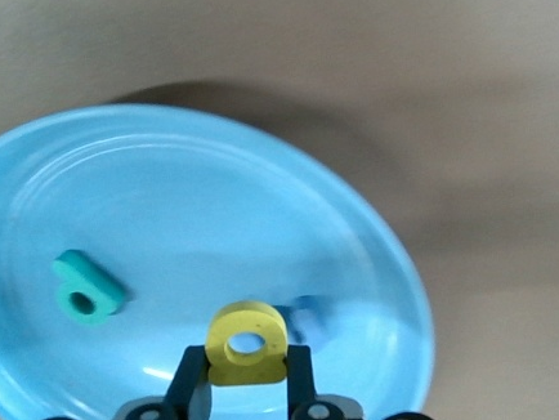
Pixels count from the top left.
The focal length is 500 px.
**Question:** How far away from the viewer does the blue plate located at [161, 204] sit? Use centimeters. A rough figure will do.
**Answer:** approximately 19 cm

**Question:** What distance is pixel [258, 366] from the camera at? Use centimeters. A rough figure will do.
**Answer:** approximately 15 cm

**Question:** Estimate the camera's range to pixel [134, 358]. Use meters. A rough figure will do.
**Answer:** approximately 0.23 m

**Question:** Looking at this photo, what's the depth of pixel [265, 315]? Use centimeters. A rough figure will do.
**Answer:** approximately 15 cm

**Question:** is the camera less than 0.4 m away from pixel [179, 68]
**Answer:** yes

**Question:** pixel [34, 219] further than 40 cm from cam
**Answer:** no

